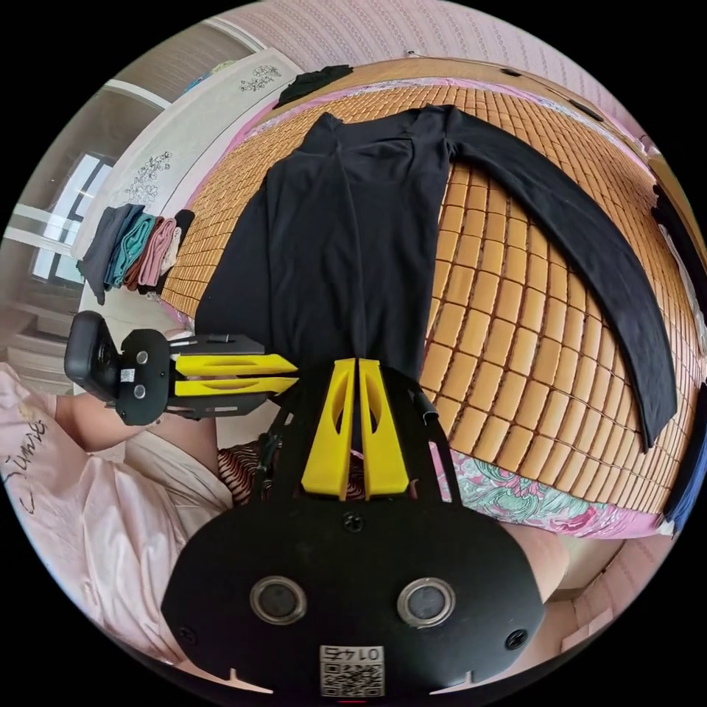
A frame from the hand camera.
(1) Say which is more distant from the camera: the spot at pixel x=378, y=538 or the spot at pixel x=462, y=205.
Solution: The spot at pixel x=462, y=205
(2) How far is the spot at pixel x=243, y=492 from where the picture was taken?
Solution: 0.232 m
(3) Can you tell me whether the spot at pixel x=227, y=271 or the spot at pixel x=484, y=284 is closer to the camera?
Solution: The spot at pixel x=484, y=284
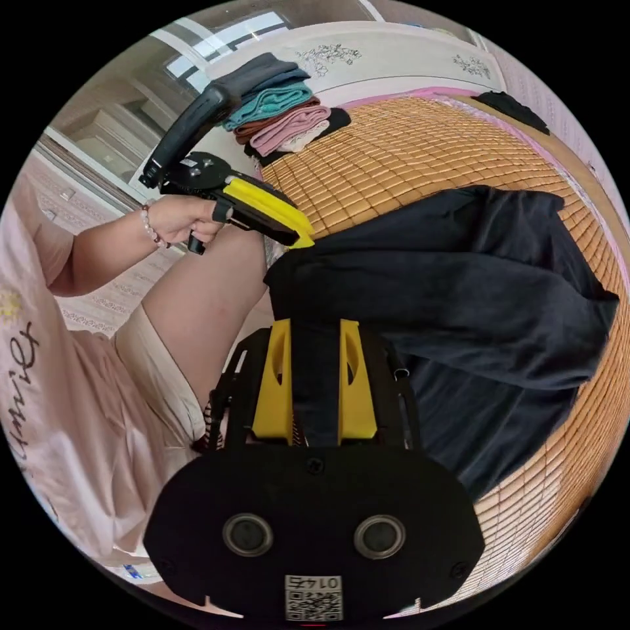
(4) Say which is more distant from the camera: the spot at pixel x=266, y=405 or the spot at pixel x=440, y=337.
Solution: The spot at pixel x=440, y=337
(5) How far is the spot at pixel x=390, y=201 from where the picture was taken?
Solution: 0.204 m
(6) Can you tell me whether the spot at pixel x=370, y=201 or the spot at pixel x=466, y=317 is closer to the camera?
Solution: The spot at pixel x=466, y=317
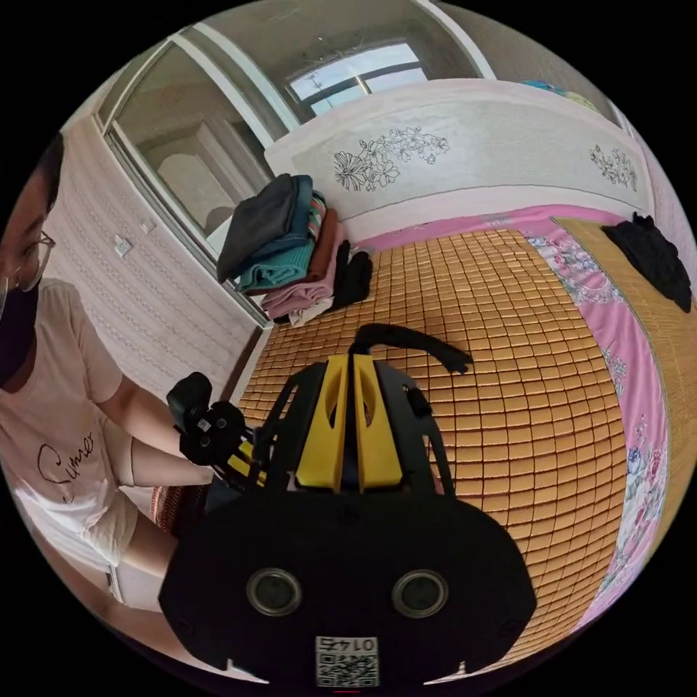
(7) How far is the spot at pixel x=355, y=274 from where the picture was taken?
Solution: 0.553 m
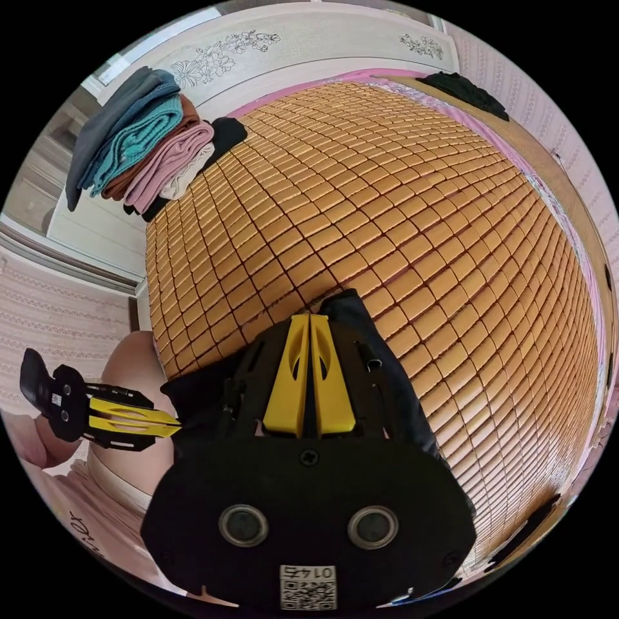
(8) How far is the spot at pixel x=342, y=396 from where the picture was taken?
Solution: 0.067 m
